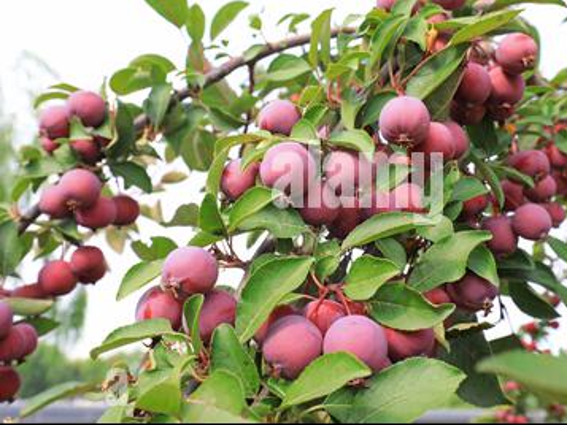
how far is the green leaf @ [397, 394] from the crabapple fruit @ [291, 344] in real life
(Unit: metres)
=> 0.059 metres
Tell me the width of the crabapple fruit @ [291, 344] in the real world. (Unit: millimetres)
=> 29 millimetres
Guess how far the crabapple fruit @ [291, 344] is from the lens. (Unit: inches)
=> 21.8 inches
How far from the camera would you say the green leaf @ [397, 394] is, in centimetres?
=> 53.8 centimetres
